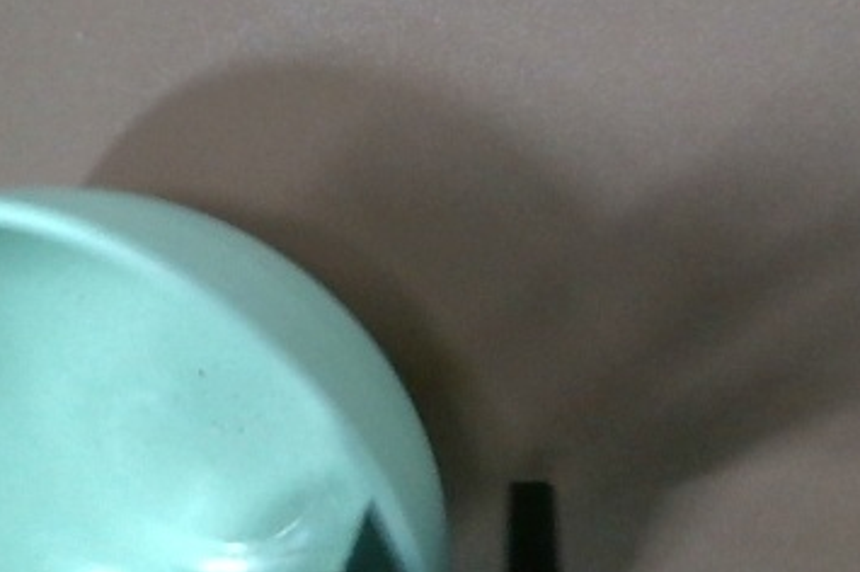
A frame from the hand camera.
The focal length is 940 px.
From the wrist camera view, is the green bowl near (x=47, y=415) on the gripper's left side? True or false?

True

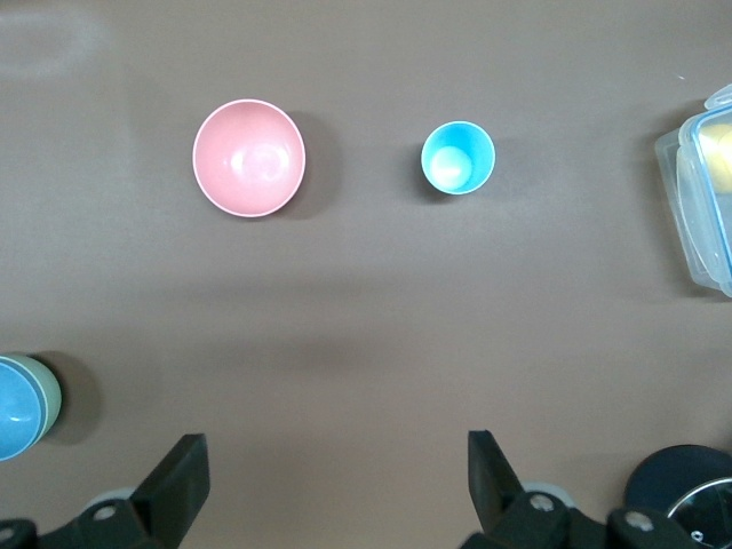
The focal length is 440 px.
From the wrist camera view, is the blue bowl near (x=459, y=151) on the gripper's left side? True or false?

False

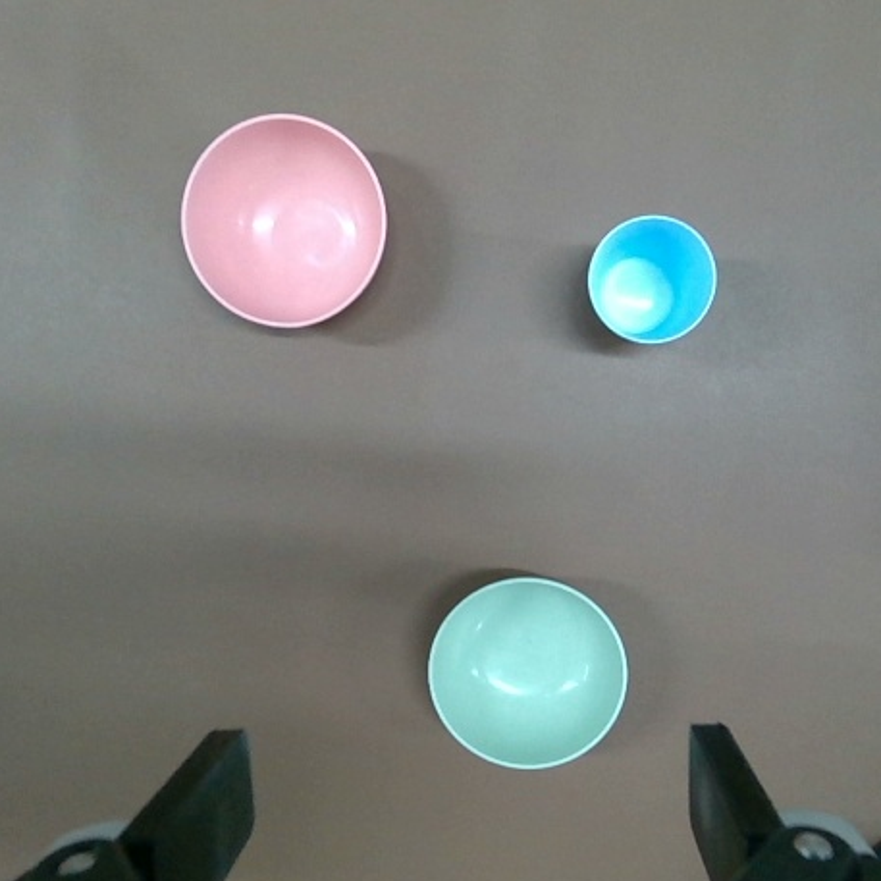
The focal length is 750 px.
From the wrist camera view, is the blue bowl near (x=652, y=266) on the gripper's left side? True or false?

False

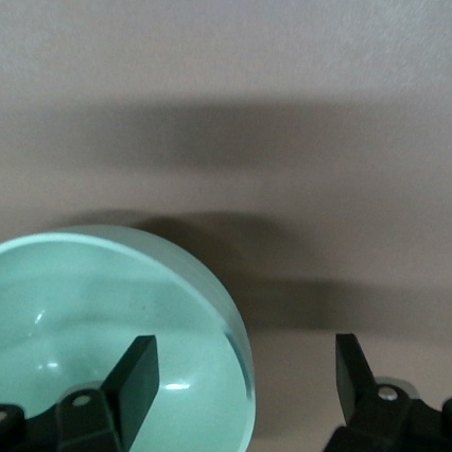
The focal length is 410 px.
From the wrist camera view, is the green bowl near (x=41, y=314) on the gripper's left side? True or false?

True

